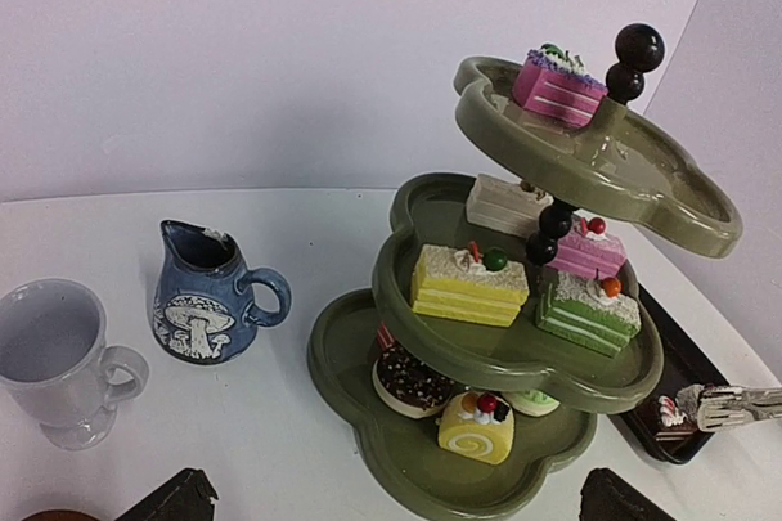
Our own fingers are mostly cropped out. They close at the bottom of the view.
Depth-wise, along the approach, the dark-blue pot at pixel 206,295 lies in front of the fingers by 204 mm.
By my estimate, the white mug at pixel 52,353 is 234 mm from the camera.
Relative to the jaws, the side-to-side position of the dark-blue pot at pixel 206,295 is 142 mm to the left.
Laterally, the white mug at pixel 52,353 lies away from the gripper tips by 239 mm to the left.
